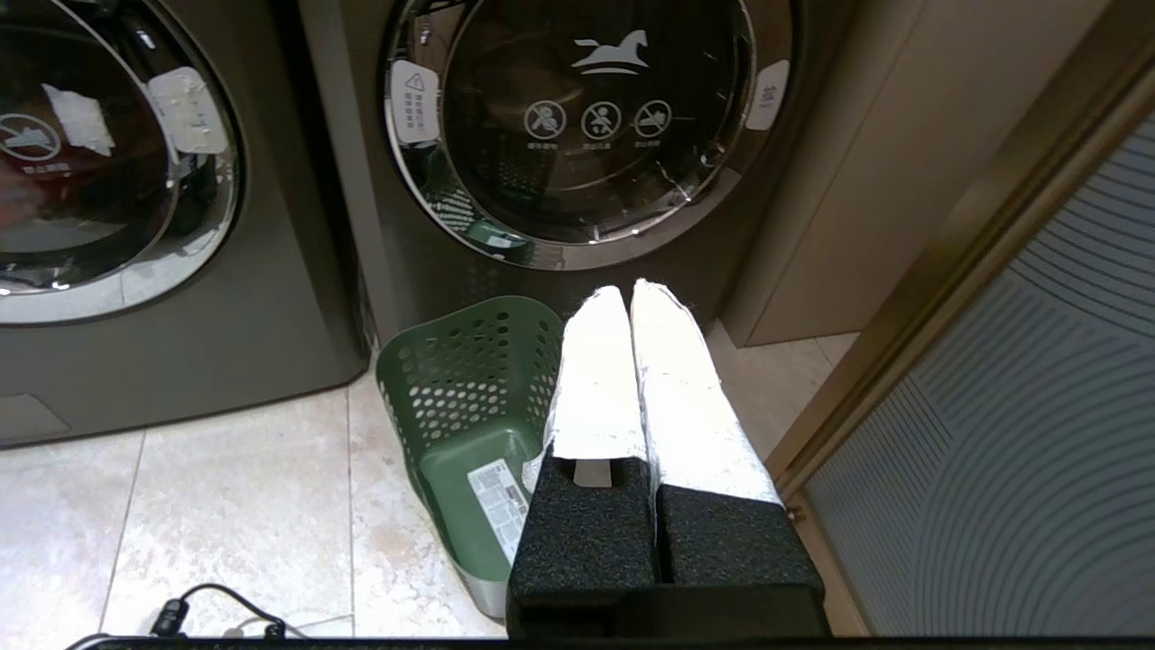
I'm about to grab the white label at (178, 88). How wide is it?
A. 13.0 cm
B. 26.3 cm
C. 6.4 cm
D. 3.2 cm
C
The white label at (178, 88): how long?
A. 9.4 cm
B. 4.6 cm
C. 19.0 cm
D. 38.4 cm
A
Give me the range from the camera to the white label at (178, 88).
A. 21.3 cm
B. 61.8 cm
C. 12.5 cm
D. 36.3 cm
B
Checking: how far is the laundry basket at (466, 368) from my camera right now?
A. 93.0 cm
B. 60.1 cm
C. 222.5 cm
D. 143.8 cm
A
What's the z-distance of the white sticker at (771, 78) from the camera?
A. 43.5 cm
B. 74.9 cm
B
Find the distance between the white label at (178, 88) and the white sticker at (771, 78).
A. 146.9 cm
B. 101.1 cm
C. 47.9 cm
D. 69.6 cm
D
